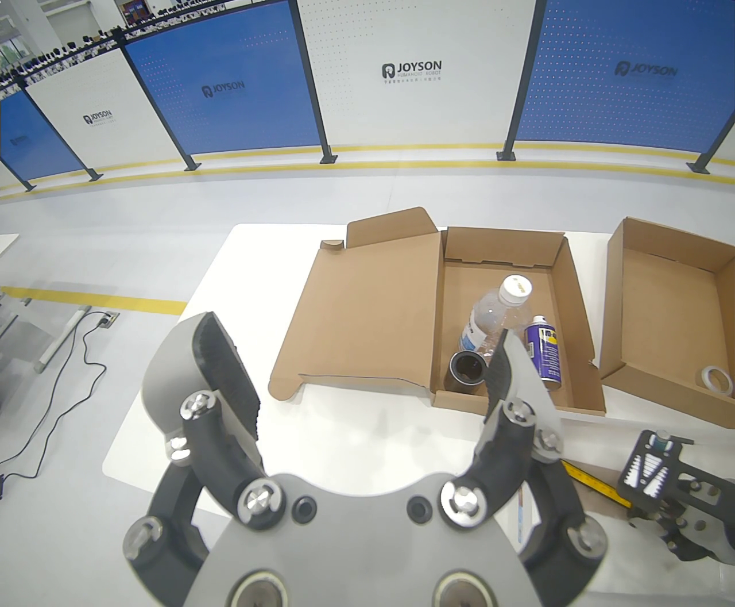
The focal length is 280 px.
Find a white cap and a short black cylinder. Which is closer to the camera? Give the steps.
White cap: at (517, 287), depth ≈ 29.2 cm
Short black cylinder: at (465, 373), depth ≈ 37.8 cm
Comparison: 29.2 < 37.8
Answer: white cap
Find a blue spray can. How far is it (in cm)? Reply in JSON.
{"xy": [542, 342], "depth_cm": 39.9}
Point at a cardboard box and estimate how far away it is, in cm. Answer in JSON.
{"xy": [386, 302], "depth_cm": 47.2}
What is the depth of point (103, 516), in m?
1.063
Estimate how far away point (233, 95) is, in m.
2.159
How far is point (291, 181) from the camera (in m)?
2.295
